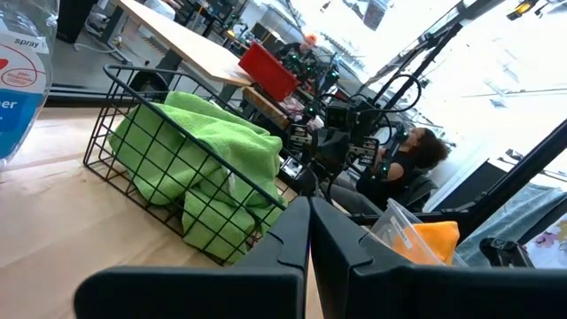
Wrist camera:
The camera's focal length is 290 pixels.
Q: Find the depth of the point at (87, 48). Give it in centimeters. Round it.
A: 297 cm
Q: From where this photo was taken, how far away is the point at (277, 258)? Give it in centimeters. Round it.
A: 6 cm
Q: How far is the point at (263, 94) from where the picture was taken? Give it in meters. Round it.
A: 1.97 m
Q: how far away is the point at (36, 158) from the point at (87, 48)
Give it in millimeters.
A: 3439 mm
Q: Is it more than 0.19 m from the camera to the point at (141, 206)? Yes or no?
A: Yes
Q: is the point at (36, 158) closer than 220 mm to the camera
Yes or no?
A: No
